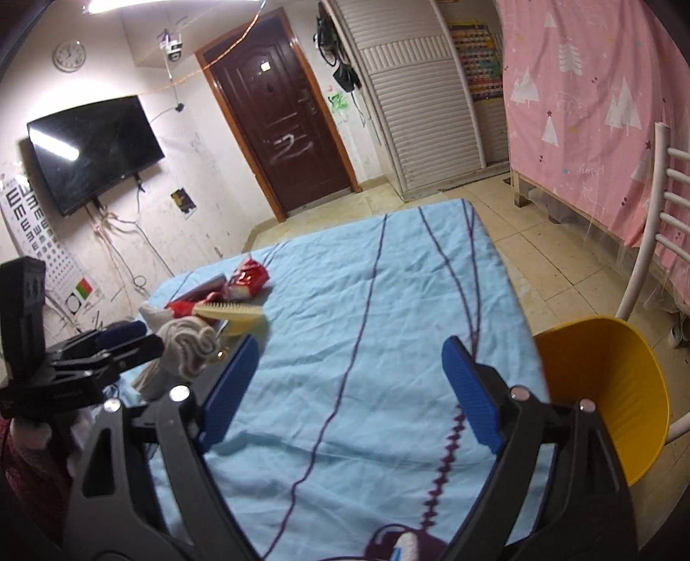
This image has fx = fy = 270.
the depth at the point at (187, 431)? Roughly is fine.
54 mm

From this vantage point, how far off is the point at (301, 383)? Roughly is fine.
177 mm

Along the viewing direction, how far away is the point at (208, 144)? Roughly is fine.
2100 mm

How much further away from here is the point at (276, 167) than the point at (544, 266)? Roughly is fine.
1342 mm

